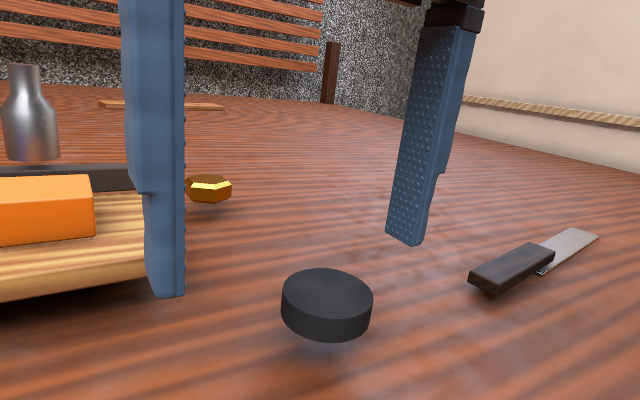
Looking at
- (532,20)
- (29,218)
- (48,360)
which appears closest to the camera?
(48,360)

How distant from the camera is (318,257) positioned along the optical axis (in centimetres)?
36.4

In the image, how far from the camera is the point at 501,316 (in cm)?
30.3

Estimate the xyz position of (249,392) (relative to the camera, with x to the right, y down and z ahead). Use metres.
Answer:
(-0.038, 0.104, 0.205)

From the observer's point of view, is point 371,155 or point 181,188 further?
point 371,155

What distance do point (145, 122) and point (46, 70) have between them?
212.0 centimetres

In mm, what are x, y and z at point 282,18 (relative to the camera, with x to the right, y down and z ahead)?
(-224, -1086, 2281)

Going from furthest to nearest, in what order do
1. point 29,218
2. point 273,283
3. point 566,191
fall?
point 566,191 > point 273,283 > point 29,218

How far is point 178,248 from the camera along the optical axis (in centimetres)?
14.5

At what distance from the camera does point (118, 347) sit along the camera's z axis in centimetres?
22.5

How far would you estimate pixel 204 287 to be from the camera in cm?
29.4

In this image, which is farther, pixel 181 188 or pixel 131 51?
pixel 181 188

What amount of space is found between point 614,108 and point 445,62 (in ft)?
3.983

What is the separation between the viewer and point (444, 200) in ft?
1.950

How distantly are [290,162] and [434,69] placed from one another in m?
0.532

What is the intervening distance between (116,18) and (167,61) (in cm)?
195.8

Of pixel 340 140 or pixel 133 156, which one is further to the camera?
pixel 340 140

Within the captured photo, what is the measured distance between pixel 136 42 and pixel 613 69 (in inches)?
53.77

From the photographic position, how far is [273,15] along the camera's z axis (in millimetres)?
2246

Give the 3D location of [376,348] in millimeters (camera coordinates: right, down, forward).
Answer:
(37, 98, 250)

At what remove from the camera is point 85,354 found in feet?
0.713

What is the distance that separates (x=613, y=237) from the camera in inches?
20.38

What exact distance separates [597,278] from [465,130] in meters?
1.217
